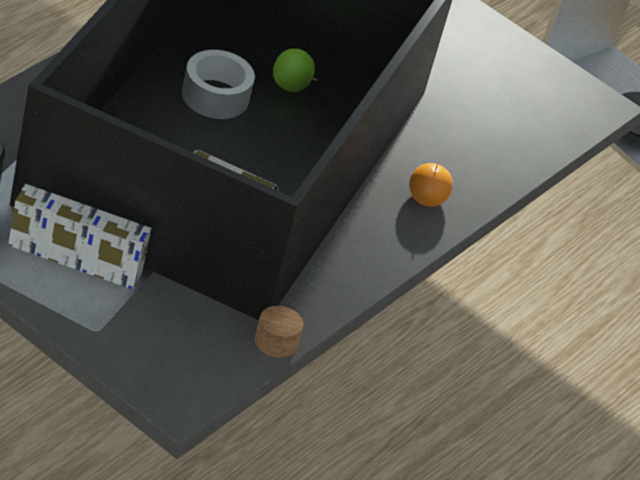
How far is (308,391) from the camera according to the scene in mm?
4257

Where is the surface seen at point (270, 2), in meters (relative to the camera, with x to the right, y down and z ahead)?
(-0.076, -0.366, 3.825)

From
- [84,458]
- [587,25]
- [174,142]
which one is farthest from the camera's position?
[587,25]

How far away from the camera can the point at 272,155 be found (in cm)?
364.3

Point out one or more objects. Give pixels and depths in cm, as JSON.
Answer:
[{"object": "box", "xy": [79, 236], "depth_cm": 335.0}]

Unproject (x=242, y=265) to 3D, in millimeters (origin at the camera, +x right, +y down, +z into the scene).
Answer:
(-104, 34, 3344)

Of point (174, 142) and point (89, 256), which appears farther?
point (174, 142)

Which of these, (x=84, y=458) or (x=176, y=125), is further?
(x=84, y=458)

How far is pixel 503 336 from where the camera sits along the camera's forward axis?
4.455 m

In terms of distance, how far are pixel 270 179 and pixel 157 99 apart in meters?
0.222

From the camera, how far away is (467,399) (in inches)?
170.11

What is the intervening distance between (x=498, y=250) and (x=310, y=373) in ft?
1.725

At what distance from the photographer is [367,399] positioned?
427.2 cm

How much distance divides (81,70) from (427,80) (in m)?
0.601

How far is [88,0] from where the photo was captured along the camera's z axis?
4915 millimetres

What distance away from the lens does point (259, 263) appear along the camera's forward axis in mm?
3329

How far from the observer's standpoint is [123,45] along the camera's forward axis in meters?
3.603

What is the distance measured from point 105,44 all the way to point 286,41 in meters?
0.416
